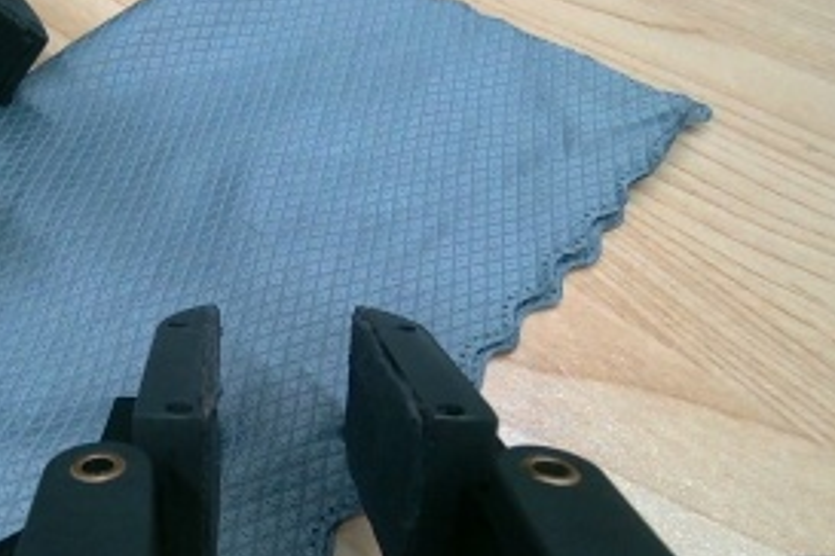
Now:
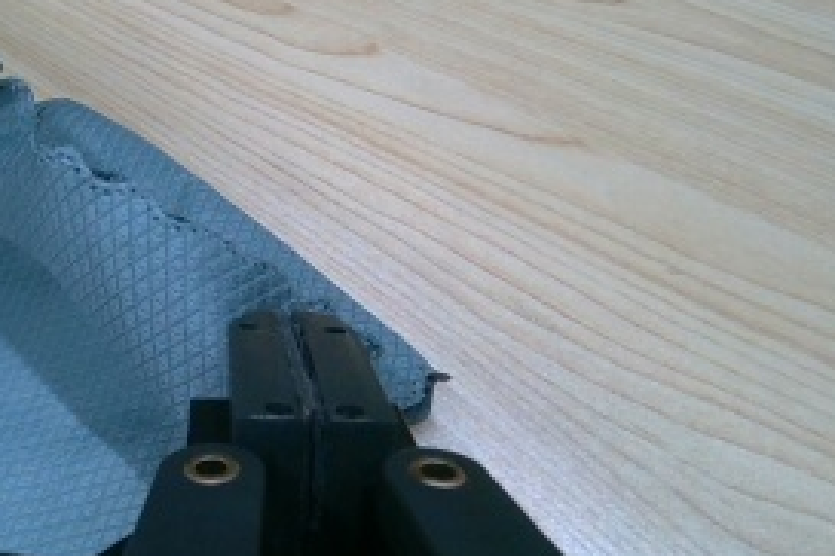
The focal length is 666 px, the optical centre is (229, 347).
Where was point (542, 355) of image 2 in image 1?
[686, 216]
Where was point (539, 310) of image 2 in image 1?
[678, 175]
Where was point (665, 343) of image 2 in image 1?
[810, 212]
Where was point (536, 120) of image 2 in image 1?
[655, 10]
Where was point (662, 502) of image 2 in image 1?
[827, 354]
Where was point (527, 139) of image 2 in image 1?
[647, 25]
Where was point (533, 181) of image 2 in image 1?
[658, 63]
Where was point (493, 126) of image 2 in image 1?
[612, 12]
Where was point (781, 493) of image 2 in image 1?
out of view
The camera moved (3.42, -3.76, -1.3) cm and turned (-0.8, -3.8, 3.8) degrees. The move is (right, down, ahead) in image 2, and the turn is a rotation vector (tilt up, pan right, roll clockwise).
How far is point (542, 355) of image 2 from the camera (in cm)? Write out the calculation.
Match in image 1: (686, 216)
Lens distortion: small
Corrected for the turn = (686, 216) rotated by (0.8, 3.8, -3.8) degrees = (745, 166)
Shift in x = 745 - 542 = 203 px
Pixels from centre = 745 - 229 = 516 px
Depth = (focal length × move right - pixels from centre × move ahead) / shift = (666 × 3.42 - 516 × (-1.3)) / 203 = (2277.72 - (-670.8)) / 203 = 2948.52 / 203 = 14.5 cm
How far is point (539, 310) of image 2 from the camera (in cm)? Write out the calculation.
Match in image 1: (678, 175)
Lens distortion: small
Corrected for the turn = (678, 175) rotated by (0.8, 3.8, -3.8) degrees = (734, 124)
Shift in x = 734 - 539 = 195 px
Pixels from centre = 734 - 229 = 505 px
Depth = (focal length × move right - pixels from centre × move ahead) / shift = (666 × 3.42 - 505 × (-1.3)) / 195 = (2277.72 - (-656.5)) / 195 = 2934.22 / 195 = 15.0 cm
